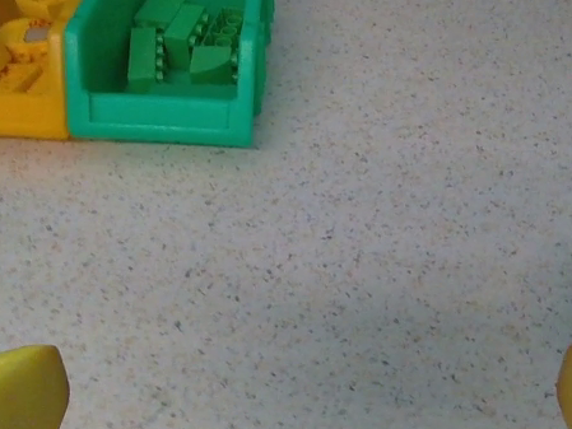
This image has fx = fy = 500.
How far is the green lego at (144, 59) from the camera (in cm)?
35.3
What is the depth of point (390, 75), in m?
0.41
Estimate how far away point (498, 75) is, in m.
0.41
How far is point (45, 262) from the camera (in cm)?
29.8
